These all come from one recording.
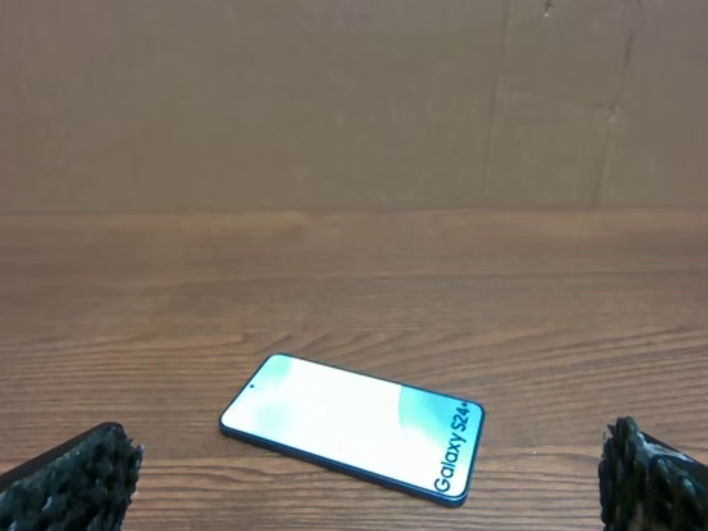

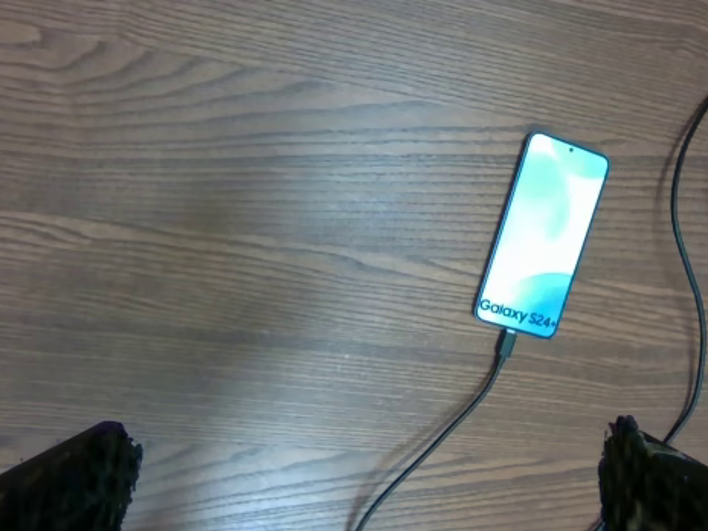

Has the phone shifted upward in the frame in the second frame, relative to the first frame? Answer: yes
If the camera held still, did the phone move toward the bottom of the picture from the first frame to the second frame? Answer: no
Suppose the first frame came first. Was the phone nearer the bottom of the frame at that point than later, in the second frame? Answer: yes
